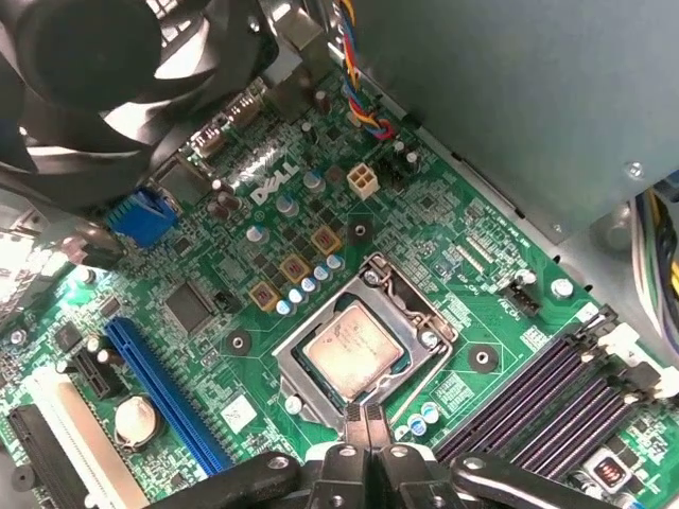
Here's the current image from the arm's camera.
viewer distance to the cpu @ [352, 350] (centimetres): 17.6
the surface at [320, 455] depth from viewpoint (centimetres): 11.6
the surface at [340, 89] distance to camera (centimetres): 20.3
the surface at [411, 343] distance from lens (centimetres): 17.5
depth of the surface at [242, 278] (centimetres): 19.5
